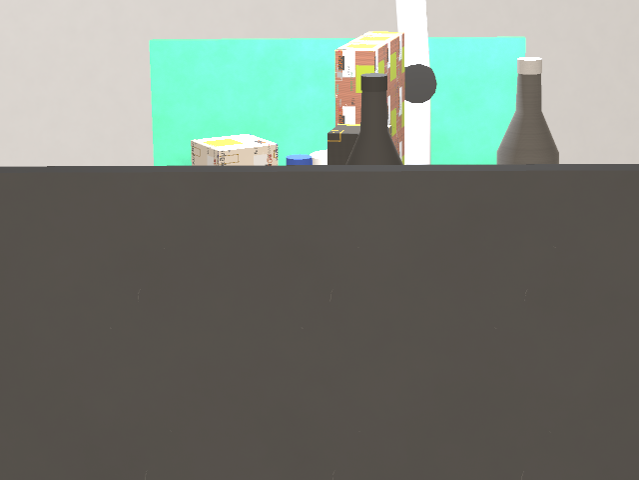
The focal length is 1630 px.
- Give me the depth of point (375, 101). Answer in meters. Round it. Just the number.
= 1.8
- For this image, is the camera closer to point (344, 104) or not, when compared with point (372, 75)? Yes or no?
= no
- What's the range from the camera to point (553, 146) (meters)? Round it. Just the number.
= 2.0
